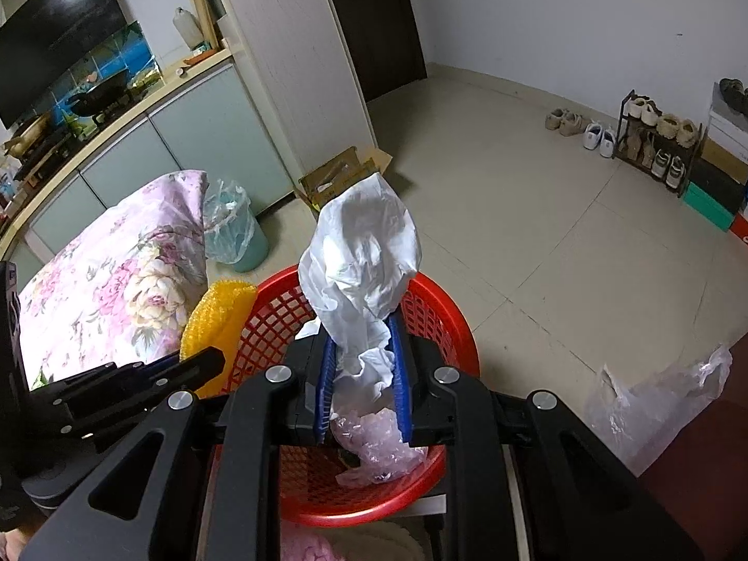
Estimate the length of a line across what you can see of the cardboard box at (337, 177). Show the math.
Physical size ~ 34.3 cm
Endpoints: (303, 200), (381, 150)
Size in pixels = sqrt((381 - 303)**2 + (200 - 150)**2) = 93 px
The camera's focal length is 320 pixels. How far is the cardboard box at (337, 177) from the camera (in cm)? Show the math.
Depth = focal length * physical size / size in pixels = 320 * 34.3 / 93 = 118.0 cm
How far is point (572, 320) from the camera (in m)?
0.763
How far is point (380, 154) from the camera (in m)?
1.135
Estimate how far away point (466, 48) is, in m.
1.766
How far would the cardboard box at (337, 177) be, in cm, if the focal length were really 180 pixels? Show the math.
Depth = focal length * physical size / size in pixels = 180 * 34.3 / 93 = 66.4 cm
